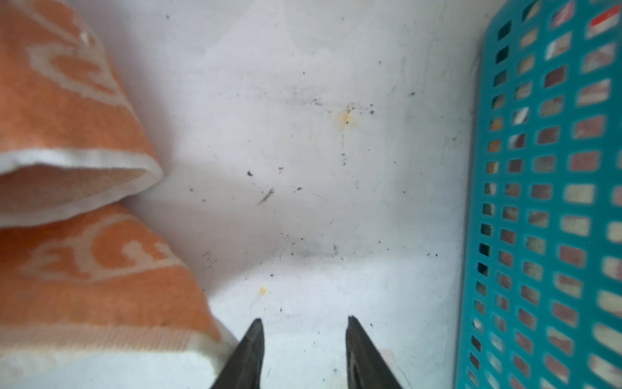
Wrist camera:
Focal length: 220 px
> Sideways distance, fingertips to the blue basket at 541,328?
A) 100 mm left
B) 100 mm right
B) 100 mm right
